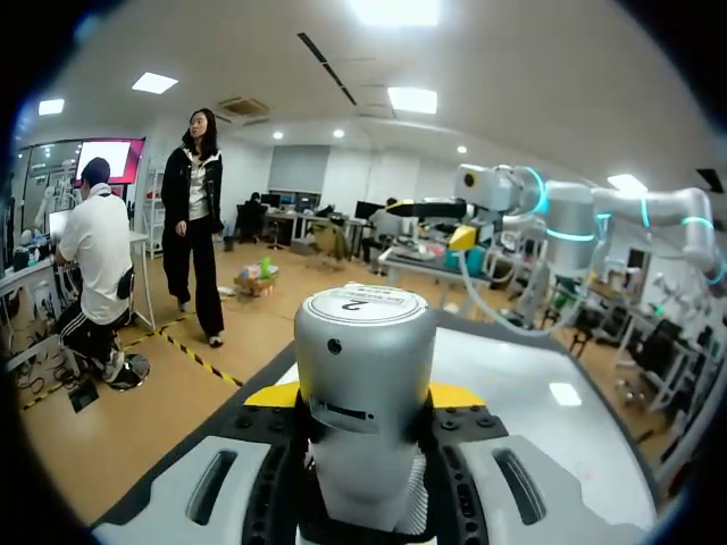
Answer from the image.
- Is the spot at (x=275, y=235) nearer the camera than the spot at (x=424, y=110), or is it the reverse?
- the spot at (x=424, y=110)
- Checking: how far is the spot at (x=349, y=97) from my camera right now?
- 2.58 m
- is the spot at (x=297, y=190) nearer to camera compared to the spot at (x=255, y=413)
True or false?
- false
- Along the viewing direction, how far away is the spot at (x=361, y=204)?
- 4.53 m
